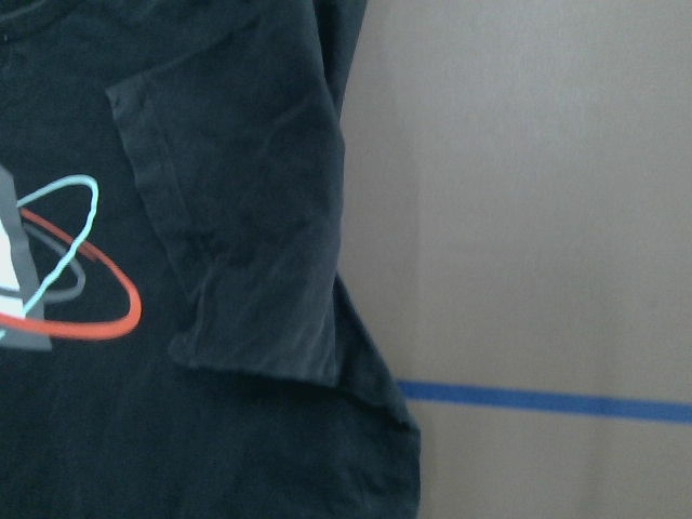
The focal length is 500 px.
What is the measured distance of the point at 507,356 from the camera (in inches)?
9.92

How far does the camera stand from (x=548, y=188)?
25.9 cm

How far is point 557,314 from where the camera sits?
251 millimetres

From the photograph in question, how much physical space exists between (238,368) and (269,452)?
48 millimetres

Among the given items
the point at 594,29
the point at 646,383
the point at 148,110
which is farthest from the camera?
the point at 148,110

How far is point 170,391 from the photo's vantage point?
0.277m

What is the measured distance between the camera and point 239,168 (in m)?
0.275

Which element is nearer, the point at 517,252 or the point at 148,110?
the point at 517,252

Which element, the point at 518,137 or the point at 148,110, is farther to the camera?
the point at 148,110

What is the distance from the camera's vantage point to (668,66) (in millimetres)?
257

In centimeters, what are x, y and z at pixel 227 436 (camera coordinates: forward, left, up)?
(26.9, 6.4, -9.6)

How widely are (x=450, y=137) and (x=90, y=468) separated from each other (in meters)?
0.270

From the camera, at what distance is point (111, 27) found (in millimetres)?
304

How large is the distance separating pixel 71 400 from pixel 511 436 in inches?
9.52

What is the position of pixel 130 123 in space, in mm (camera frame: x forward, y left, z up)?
(293, 127, 79)

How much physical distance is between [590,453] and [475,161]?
0.512ft

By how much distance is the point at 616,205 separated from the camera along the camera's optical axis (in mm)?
253

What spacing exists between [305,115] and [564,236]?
15.0cm

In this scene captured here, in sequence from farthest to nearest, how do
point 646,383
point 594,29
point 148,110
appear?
point 148,110
point 594,29
point 646,383

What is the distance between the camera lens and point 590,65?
26.3 centimetres

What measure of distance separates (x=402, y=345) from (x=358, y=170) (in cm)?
9.8

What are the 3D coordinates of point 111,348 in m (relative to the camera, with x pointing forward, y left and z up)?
(0.285, 0.134, -0.052)
